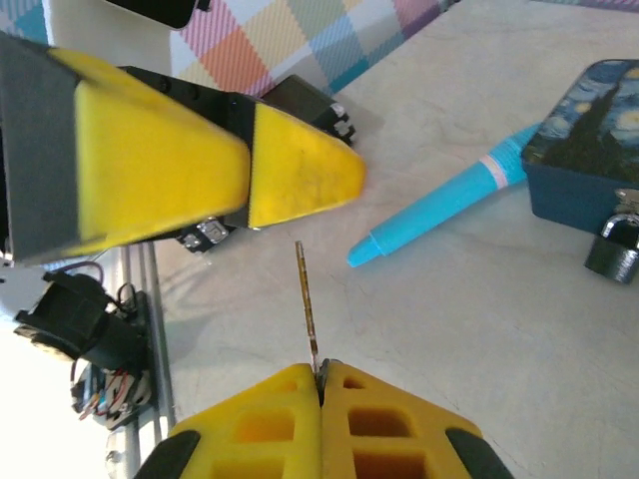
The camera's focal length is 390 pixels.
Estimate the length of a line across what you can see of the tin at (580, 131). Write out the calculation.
Real span ≈ 13.4 cm
Edges: (580, 75), (580, 229)
Apparent span = 229 - 75 = 154 px
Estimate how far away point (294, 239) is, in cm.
51.1
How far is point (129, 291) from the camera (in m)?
0.614
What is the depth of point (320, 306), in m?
0.424
